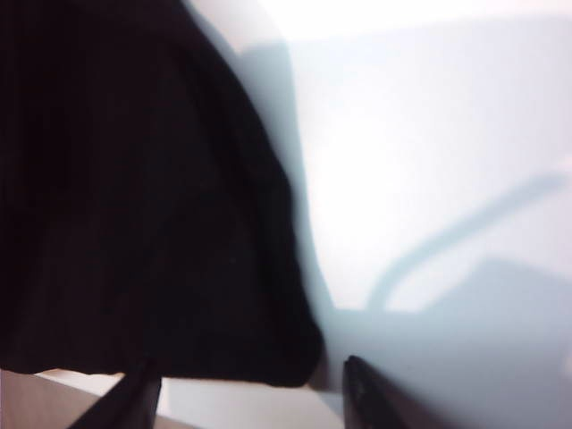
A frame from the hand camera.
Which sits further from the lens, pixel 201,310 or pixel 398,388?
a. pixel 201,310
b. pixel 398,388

a

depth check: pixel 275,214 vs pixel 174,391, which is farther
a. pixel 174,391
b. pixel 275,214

a

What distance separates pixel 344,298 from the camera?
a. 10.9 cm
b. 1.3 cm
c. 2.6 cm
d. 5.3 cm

a

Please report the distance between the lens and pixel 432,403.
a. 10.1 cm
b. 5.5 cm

a

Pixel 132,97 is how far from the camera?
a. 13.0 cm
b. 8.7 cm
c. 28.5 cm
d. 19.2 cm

a

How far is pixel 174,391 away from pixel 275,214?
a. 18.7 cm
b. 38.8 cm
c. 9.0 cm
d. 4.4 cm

c

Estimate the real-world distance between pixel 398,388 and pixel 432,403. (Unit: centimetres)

0.9 cm

